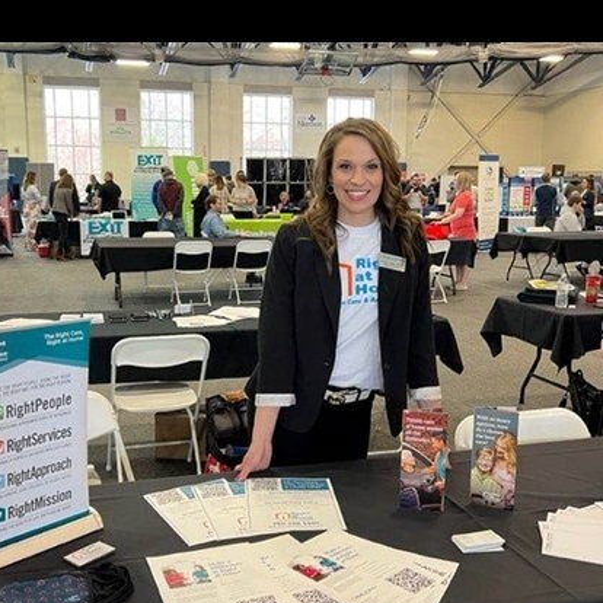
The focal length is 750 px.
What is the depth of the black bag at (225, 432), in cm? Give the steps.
Edge pixels: (227, 393), (229, 470)
Actual size ≈ 30.2 cm
Size in pixels = sqrt((229 - 227)^2 + (470 - 393)^2) = 77 px
Depth = focal length * actual size / size in pixels = 750 * 30.2 / 77 = 294.2 cm
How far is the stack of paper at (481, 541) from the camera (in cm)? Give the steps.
Edge pixels: (453, 543), (504, 539)
Actual size ≈ 9.8 cm
Size in pixels = sqrt((504 - 453)^2 + (543 - 539)^2) = 51 px
Depth = focal length * actual size / size in pixels = 750 * 9.8 / 51 = 144.1 cm
